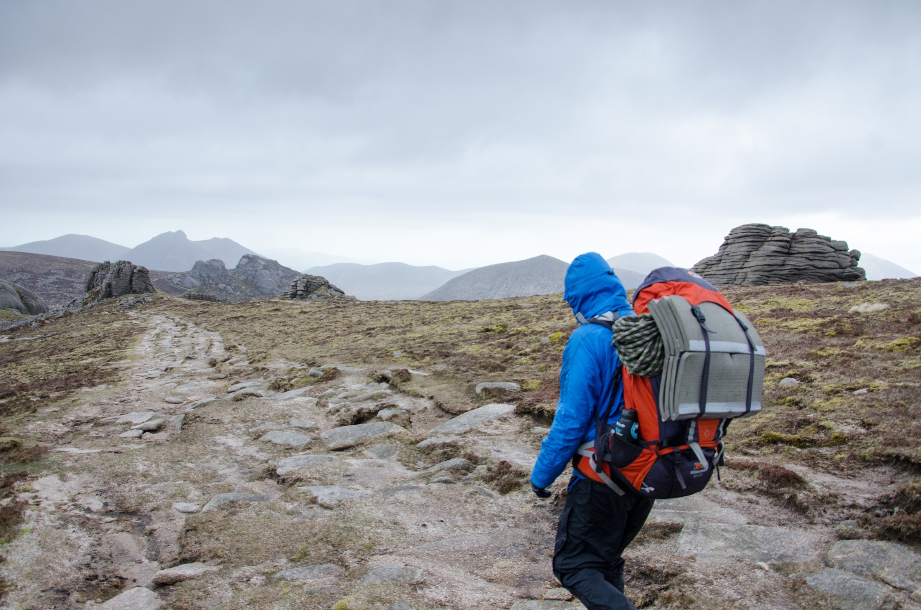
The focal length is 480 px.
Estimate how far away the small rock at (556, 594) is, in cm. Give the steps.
Edges: (543, 594), (573, 596)
Physical span ≈ 32.5 cm
Span in pixels = √((573 - 543)² + (596 - 594)²) = 30 px
Depth = focal length × physical span / span in pixels = 480 × 32.5 / 30 = 520.0 cm
